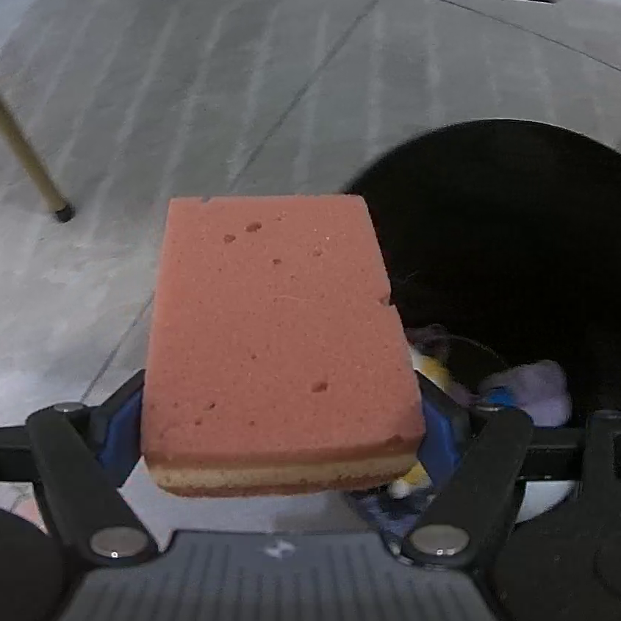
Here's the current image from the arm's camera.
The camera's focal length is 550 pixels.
The picture puts the pink sponge seen at (278, 365) at a depth of 13 cm.
The picture puts the black trash bin at a depth of 33 cm.
Edge to edge, the pink sponge seen at (278, 365) spans 6 cm.
